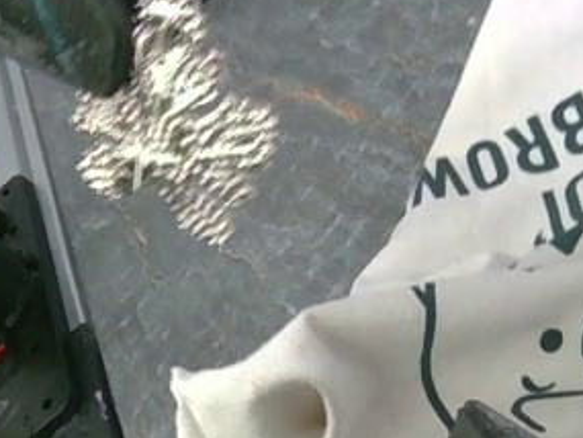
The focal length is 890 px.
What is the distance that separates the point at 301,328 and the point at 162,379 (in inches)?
9.25

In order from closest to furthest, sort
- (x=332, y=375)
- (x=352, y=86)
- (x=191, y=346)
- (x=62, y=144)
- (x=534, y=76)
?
(x=332, y=375)
(x=534, y=76)
(x=191, y=346)
(x=352, y=86)
(x=62, y=144)

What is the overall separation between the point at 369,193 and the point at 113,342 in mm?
146

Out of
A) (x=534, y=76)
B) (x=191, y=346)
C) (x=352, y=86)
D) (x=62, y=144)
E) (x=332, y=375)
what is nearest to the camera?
(x=332, y=375)

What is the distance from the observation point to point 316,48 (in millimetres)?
457

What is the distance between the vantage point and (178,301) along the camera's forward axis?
41.4 centimetres

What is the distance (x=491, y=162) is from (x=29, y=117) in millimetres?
369

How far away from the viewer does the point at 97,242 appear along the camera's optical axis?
0.479 metres

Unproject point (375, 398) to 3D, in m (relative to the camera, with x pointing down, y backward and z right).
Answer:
(0.037, -0.179, 0.017)

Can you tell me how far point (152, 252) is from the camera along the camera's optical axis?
446 mm

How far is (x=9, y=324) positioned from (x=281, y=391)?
0.319 m

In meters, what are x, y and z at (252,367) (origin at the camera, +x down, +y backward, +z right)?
(0.029, -0.170, -0.008)

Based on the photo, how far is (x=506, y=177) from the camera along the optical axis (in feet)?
1.093

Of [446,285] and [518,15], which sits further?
[518,15]

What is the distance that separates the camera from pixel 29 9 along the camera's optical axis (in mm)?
138

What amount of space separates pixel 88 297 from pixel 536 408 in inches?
12.35

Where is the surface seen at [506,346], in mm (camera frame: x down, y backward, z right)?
(26, -181, 44)

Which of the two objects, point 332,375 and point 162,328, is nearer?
point 332,375

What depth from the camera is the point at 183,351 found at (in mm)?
394

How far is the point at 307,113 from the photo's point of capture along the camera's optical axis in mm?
434

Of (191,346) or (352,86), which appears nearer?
(191,346)

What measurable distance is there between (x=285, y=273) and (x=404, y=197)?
0.197ft

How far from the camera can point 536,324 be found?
181 millimetres
